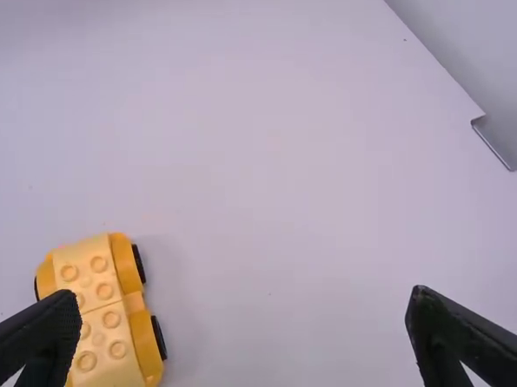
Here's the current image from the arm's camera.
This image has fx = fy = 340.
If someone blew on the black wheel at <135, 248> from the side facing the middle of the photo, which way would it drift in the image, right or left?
left
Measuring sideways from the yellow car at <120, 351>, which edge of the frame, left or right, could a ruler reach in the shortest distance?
left
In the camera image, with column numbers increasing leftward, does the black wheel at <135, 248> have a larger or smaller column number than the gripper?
larger
